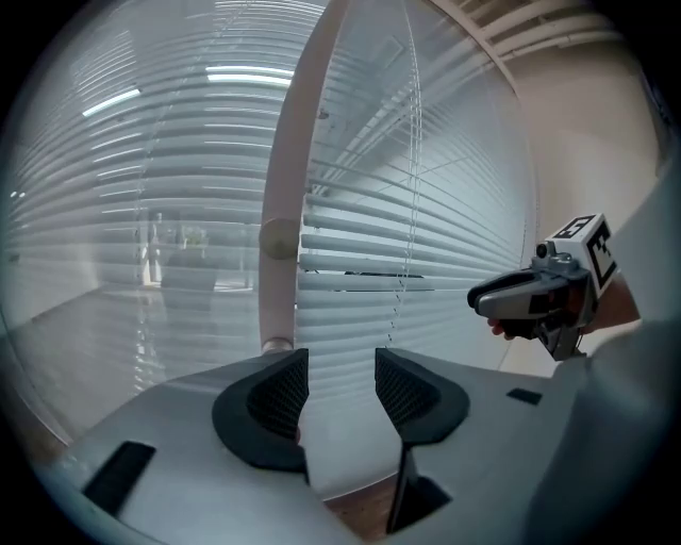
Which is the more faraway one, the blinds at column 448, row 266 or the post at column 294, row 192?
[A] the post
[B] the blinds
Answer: [B]
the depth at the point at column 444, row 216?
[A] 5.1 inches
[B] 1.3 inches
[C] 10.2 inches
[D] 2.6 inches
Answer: [C]
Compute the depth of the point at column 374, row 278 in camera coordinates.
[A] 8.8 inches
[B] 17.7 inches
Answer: [A]
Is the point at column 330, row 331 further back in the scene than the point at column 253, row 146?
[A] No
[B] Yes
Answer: [B]
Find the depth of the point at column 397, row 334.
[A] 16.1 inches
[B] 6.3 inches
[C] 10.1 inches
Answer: [C]
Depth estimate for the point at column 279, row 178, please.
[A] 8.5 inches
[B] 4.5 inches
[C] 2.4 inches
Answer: [B]
